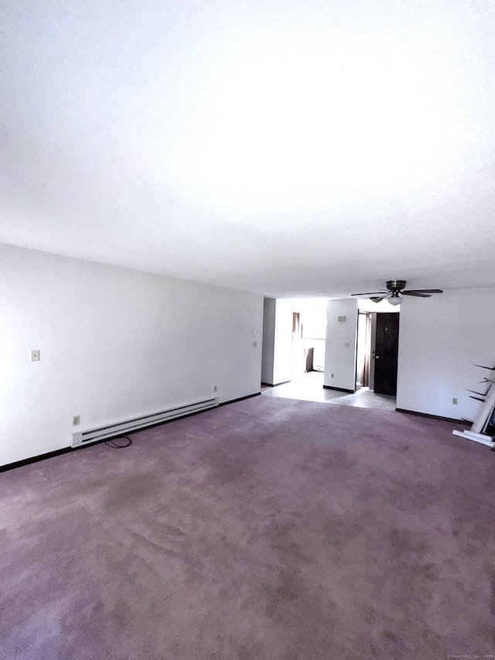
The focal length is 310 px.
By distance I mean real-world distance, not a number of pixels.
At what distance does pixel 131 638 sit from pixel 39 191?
93.8 inches

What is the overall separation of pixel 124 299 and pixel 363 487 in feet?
11.6

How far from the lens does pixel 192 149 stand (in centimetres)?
128

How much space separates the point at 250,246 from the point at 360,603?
2553 millimetres

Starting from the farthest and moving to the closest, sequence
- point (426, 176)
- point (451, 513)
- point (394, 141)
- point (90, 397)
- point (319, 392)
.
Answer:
1. point (319, 392)
2. point (90, 397)
3. point (451, 513)
4. point (426, 176)
5. point (394, 141)

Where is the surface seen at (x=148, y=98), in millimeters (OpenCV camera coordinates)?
(-324, -759, 1006)

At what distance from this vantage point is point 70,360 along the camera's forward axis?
11.7 feet

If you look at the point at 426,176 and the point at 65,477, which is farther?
the point at 65,477

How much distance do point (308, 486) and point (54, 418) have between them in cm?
285

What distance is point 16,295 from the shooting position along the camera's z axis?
309 cm

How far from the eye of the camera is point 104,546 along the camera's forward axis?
6.87 feet

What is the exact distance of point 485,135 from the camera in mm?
1126

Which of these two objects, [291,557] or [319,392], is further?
[319,392]

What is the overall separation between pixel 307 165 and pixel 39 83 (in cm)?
102

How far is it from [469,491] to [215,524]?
2.47m

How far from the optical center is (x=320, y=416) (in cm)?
536

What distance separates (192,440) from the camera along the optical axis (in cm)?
408

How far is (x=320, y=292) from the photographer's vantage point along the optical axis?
6.16m

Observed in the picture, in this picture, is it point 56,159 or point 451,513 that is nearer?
point 56,159

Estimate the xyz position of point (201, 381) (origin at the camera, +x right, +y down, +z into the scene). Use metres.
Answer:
(-0.80, 0.90, 5.30)

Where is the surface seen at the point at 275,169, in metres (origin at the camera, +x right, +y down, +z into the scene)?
(0.13, -0.74, 1.42)

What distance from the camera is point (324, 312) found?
10.6 m

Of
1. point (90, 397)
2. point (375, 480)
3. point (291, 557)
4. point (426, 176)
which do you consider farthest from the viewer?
point (90, 397)
